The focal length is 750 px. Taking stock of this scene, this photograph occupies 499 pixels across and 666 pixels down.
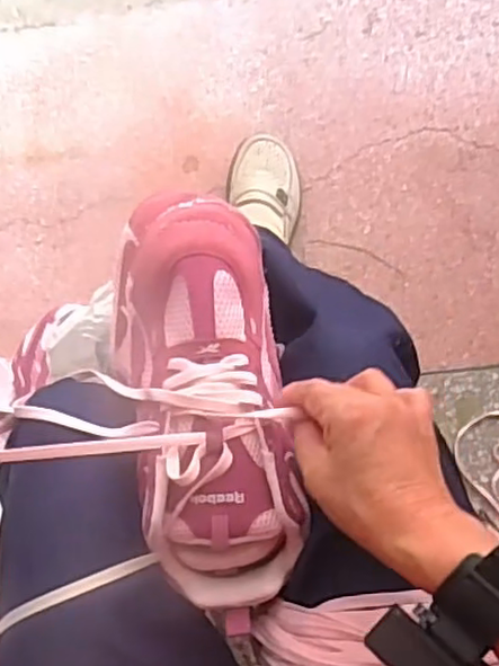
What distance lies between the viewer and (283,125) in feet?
3.376

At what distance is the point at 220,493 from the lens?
0.454 meters

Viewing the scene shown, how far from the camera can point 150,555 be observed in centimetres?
47.8

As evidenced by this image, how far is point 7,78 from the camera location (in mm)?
1057

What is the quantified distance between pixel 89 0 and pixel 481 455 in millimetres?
809

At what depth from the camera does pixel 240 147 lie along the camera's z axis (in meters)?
0.981

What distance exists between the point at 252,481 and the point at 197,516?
0.041 meters

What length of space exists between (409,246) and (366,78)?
23.4 centimetres

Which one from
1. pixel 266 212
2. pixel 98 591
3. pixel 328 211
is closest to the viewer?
pixel 98 591

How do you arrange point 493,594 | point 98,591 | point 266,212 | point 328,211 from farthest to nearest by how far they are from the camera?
point 328,211 > point 266,212 > point 98,591 > point 493,594

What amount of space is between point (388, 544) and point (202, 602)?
6.05 inches

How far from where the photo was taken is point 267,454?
1.521 feet

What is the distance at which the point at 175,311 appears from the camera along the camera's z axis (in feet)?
1.616

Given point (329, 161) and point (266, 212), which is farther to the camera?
point (329, 161)

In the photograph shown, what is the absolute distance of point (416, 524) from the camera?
0.366m

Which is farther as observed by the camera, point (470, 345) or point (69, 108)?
point (69, 108)

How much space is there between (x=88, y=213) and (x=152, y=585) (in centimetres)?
63.5

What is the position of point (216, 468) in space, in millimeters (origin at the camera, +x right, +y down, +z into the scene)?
(-20, 82, 444)

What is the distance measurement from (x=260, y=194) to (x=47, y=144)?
1.032 ft

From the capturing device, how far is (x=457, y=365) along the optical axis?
93.9cm

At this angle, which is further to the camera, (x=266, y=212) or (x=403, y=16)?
(x=403, y=16)

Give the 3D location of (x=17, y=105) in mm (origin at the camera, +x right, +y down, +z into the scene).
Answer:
(-311, -297, 1044)

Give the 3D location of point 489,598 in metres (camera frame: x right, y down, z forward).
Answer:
(0.112, 0.124, 0.341)
